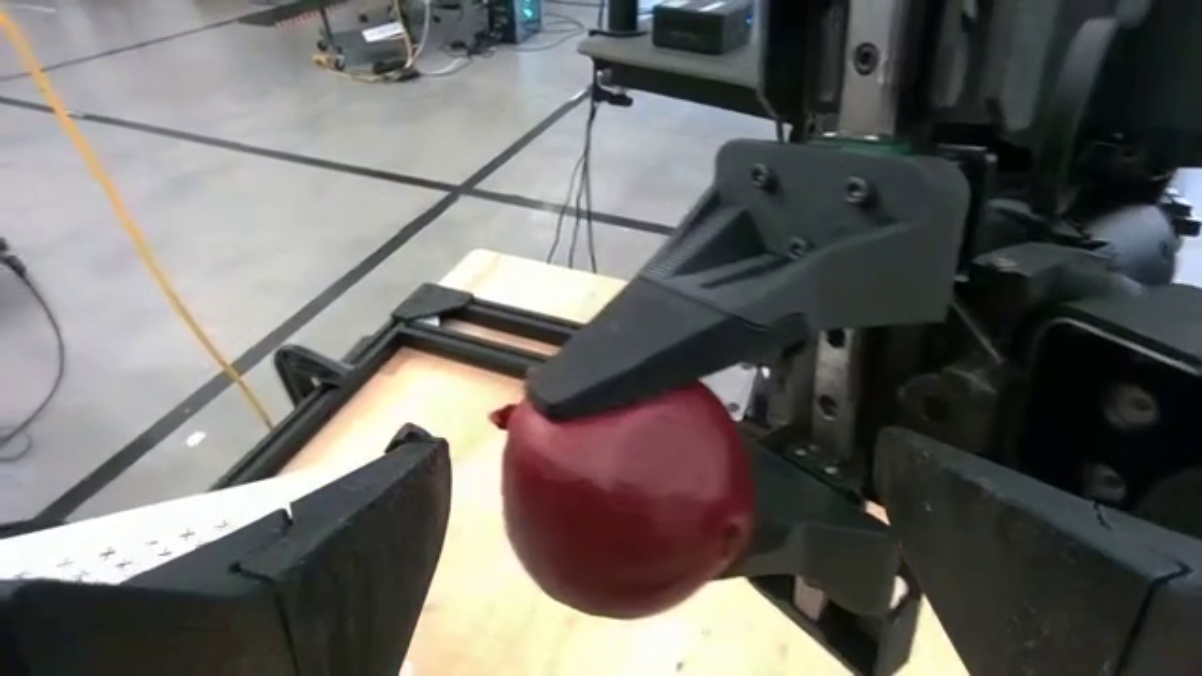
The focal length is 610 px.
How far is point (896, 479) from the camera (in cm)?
10.0
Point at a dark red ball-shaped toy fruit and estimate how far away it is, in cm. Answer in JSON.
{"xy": [628, 491], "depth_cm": 9.8}
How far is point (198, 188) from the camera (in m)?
2.715
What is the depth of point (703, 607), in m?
0.391
